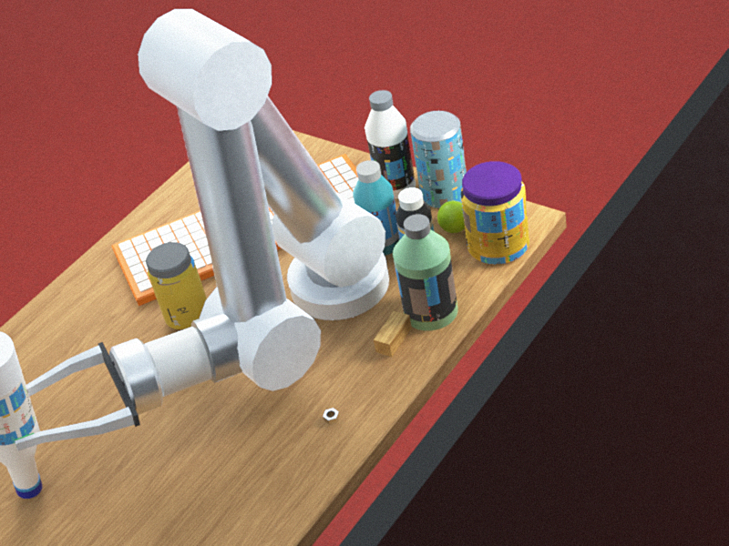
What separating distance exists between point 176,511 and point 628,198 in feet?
2.25

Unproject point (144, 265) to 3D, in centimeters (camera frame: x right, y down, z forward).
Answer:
(-29.6, -1.0, 167.4)

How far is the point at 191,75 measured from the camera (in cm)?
124.3

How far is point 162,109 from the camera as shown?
3.61m

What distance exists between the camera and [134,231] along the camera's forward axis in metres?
1.76

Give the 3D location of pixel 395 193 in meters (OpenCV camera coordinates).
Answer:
(0.043, -0.110, 1.717)

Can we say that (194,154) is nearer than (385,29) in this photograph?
Yes

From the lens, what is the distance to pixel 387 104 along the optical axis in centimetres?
163.5

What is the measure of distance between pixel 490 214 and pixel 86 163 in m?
2.17

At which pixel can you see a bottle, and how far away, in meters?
[425,276], 1.464 meters

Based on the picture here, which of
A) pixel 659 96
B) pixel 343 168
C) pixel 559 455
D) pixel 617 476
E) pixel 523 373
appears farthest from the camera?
pixel 659 96

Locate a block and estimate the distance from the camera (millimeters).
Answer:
(392, 333), 1500 millimeters

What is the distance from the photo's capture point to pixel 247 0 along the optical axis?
13.141 feet

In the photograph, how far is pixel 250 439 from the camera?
56.71 inches

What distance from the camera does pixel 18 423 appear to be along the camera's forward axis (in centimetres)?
131.4

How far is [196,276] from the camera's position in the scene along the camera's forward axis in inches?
61.26

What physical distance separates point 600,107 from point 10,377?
2.32 meters

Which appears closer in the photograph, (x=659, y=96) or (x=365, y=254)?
(x=365, y=254)

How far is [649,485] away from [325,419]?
407 millimetres
